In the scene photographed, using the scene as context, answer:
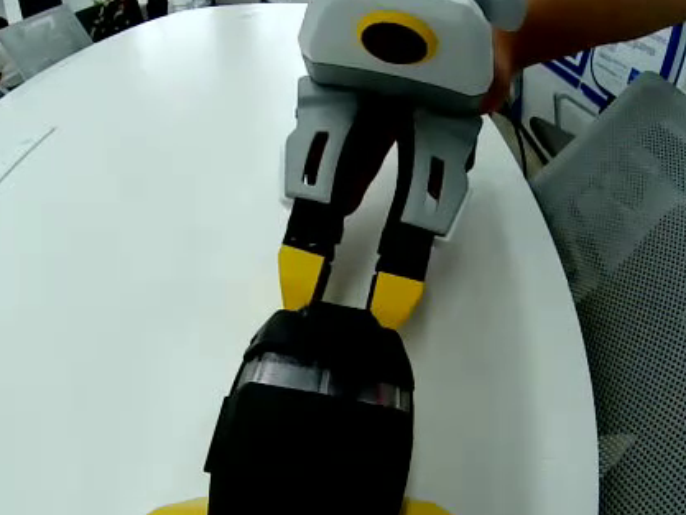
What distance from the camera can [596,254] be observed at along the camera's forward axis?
23.6 cm

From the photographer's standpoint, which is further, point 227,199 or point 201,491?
point 227,199

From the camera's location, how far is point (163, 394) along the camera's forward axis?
0.138 m

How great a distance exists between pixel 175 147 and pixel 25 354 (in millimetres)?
215

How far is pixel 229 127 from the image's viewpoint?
0.312 meters

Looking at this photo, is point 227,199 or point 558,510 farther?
point 227,199

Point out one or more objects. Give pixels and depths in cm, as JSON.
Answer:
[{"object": "black tape measure", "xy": [313, 445], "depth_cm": 6.3}]

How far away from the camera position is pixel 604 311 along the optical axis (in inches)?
8.32

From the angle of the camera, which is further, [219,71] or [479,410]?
[219,71]

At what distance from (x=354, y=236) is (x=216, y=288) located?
0.091 metres

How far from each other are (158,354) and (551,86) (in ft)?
9.349

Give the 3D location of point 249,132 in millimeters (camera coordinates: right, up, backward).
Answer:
(-83, 120, -305)

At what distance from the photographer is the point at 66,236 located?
0.659ft

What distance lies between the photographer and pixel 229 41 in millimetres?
603

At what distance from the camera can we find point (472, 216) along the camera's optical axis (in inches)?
10.08

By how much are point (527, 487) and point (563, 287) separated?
5.85 inches

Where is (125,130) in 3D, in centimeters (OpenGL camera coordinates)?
(-22.7, 15.1, -31.2)

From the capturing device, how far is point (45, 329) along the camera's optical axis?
0.490 ft
